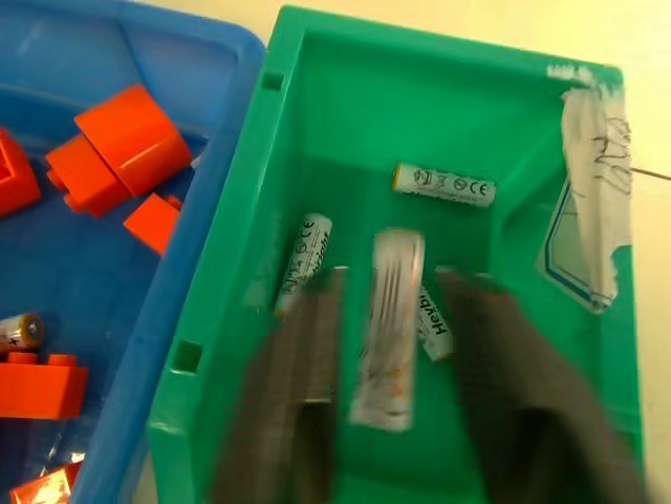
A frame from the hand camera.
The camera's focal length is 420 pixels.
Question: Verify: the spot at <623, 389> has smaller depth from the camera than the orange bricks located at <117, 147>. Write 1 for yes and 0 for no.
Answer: 1

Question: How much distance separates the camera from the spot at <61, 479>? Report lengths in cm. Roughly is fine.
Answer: 14 cm

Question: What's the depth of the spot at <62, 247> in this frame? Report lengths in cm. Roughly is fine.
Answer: 20 cm

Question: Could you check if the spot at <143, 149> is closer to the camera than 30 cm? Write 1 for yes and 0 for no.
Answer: 1

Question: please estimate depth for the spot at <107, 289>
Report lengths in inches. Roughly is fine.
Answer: 8 in

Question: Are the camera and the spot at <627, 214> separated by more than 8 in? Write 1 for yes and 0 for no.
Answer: 0

